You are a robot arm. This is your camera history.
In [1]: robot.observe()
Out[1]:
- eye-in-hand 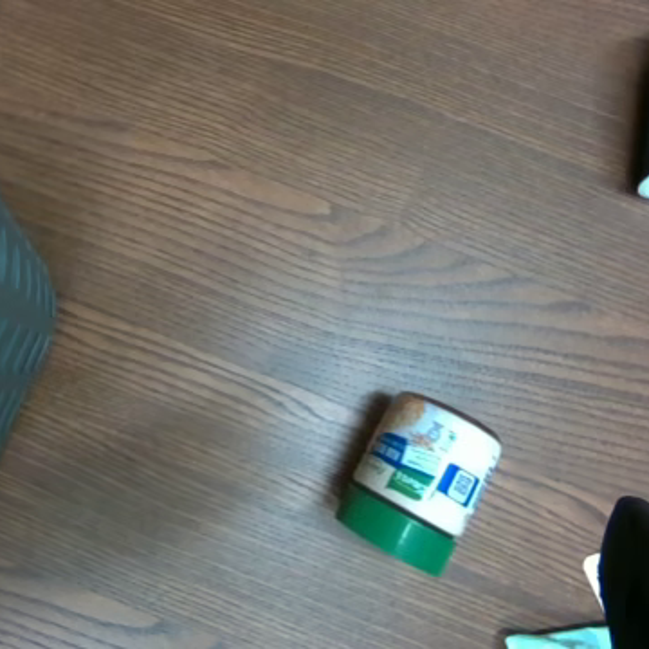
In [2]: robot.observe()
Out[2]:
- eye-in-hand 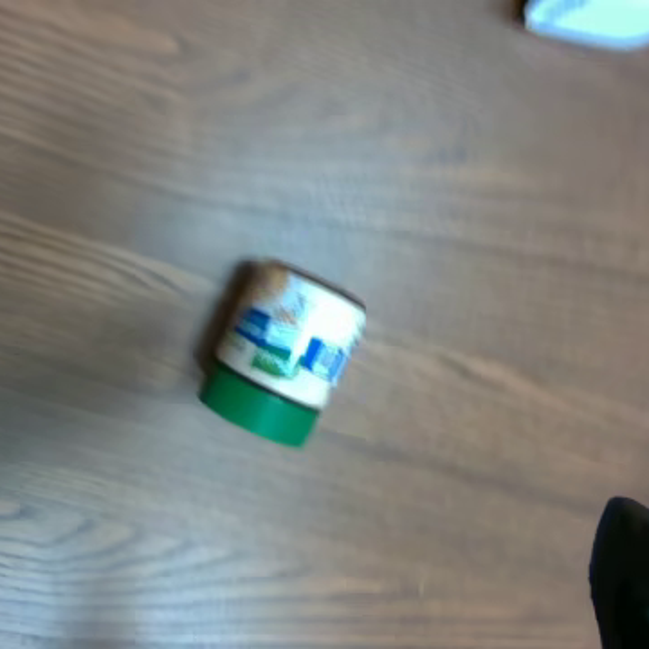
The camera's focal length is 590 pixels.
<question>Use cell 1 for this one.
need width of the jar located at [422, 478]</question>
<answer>That'd be about 6.3 cm.</answer>
